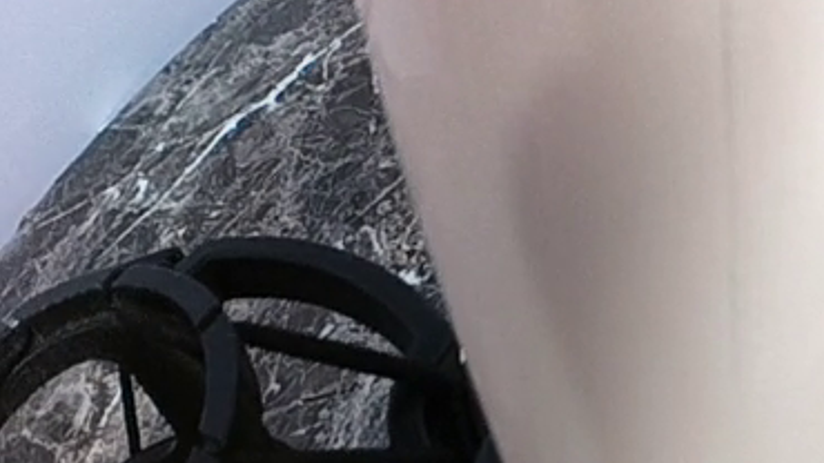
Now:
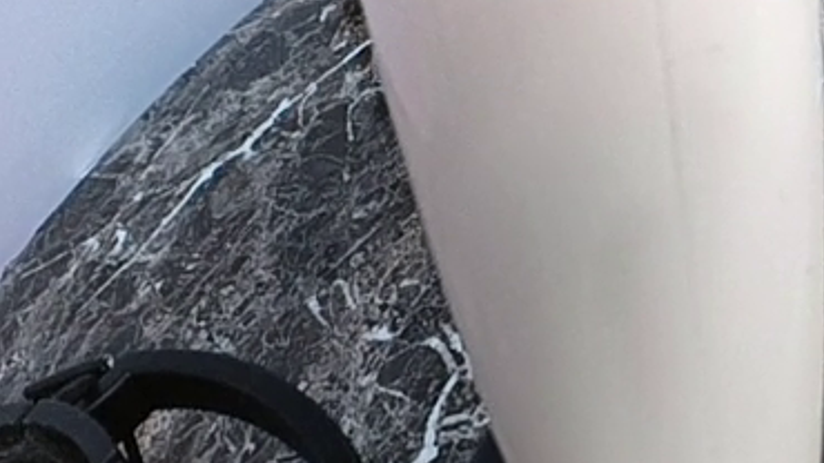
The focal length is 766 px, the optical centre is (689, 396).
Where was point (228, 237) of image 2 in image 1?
[252, 185]
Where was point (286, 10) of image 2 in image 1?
out of view
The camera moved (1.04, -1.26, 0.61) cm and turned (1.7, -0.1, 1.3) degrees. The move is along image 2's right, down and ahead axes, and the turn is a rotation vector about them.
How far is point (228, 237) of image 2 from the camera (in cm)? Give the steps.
Match in image 1: (252, 185)
Lens distortion: too large to triangulate
Depth ≈ 36.3 cm
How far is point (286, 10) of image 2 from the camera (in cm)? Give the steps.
Match in image 1: out of view, so can't triangulate
Depth ≈ 51.4 cm
